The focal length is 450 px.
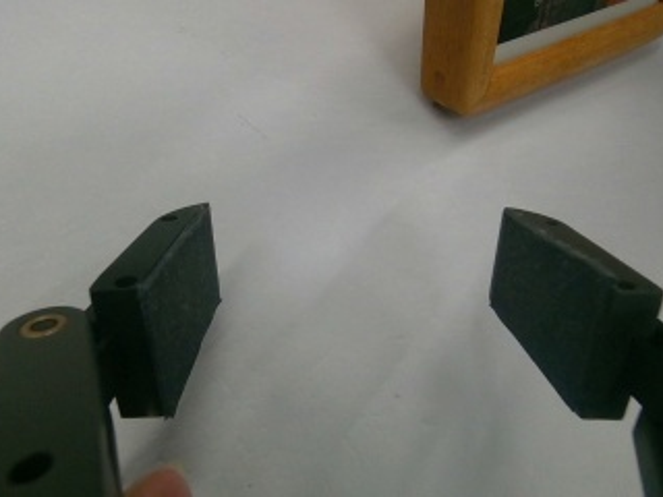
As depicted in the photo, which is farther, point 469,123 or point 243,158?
point 469,123

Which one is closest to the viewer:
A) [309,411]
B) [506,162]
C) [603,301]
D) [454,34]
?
[603,301]

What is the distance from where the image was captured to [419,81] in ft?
0.54

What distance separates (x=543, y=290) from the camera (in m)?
0.08

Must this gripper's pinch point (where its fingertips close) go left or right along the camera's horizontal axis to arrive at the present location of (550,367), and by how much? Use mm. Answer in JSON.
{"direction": "right", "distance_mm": 35}

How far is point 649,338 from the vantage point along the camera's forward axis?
6.4 cm

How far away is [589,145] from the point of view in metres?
0.16

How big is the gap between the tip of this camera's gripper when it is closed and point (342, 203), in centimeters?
2.8

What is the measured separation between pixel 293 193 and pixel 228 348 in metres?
0.05

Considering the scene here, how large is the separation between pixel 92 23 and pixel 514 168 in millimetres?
149

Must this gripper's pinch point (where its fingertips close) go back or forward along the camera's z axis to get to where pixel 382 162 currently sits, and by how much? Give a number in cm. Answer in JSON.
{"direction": "forward", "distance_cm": 3.6}

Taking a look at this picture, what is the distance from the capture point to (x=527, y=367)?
12.2 cm

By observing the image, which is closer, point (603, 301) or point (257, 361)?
point (603, 301)

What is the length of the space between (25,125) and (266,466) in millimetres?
115

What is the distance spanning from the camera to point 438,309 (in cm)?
12.5

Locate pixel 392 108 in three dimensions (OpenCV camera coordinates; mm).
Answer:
(21, -48, 155)

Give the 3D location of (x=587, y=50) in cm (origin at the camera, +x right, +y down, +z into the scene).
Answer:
(9.2, -7.1, 16.1)

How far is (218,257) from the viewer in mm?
120

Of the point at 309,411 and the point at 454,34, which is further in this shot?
the point at 454,34

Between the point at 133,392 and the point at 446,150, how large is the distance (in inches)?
4.76

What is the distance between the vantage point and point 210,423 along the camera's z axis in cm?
10.2

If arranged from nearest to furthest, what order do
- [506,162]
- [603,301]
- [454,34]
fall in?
[603,301] → [454,34] → [506,162]

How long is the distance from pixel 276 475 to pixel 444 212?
87 millimetres

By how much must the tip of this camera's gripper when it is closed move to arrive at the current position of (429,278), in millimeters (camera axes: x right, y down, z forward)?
(25, 13, 21)

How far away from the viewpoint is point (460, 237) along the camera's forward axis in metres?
0.14

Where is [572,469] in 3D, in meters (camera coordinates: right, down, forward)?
(0.060, 0.055, 0.112)

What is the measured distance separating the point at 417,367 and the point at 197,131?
9.4 centimetres
